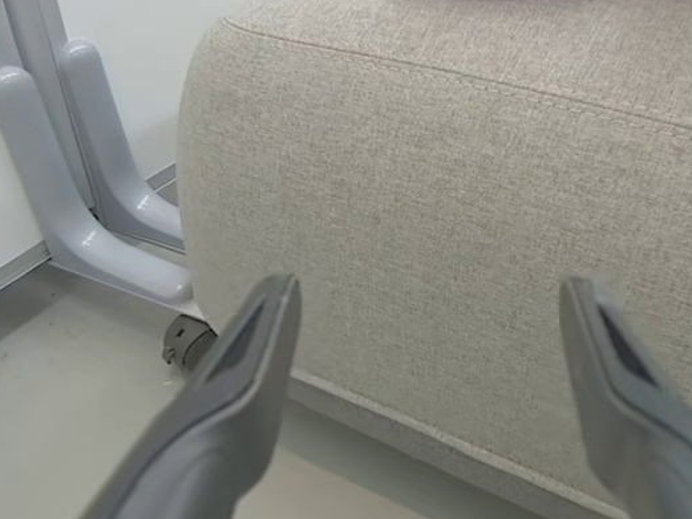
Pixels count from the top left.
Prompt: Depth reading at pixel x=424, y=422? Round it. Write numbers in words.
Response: thirty-seven centimetres

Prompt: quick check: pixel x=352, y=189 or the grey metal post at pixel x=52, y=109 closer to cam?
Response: pixel x=352, y=189

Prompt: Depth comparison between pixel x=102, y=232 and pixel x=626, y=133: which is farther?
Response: pixel x=102, y=232

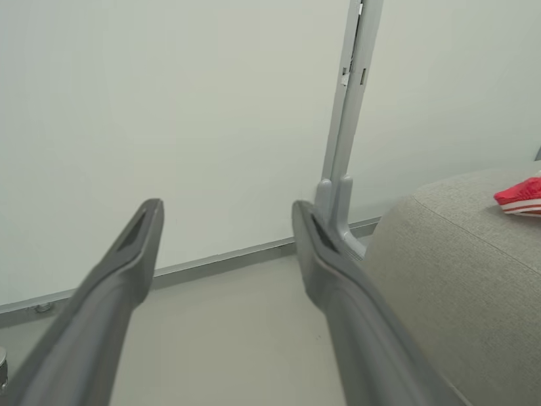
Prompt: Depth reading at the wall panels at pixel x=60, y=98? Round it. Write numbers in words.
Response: forty-three centimetres

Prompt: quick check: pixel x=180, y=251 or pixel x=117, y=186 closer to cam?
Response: pixel x=117, y=186

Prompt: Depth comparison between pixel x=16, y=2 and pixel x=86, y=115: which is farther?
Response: pixel x=86, y=115

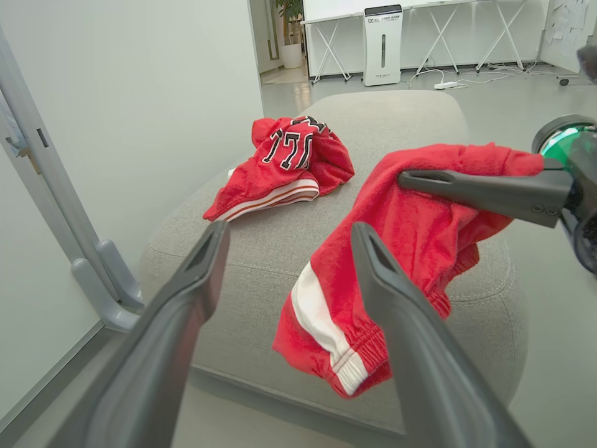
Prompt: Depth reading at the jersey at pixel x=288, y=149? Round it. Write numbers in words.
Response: forty-one centimetres

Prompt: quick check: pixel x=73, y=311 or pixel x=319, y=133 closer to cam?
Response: pixel x=319, y=133

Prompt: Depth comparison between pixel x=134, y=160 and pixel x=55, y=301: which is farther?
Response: pixel x=134, y=160

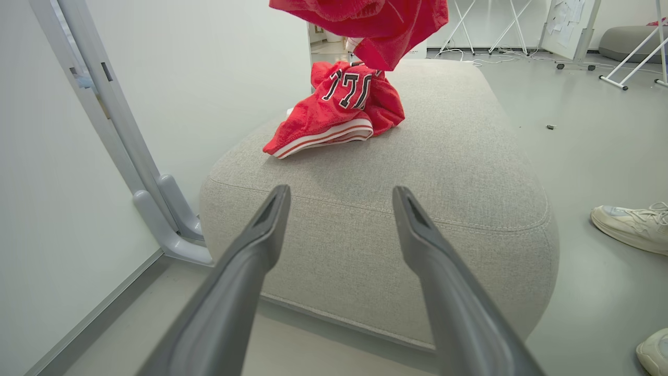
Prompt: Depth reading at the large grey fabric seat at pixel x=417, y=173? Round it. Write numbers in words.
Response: thirty-three centimetres

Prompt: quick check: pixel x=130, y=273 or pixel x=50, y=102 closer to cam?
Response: pixel x=50, y=102

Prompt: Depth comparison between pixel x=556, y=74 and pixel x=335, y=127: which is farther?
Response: pixel x=556, y=74

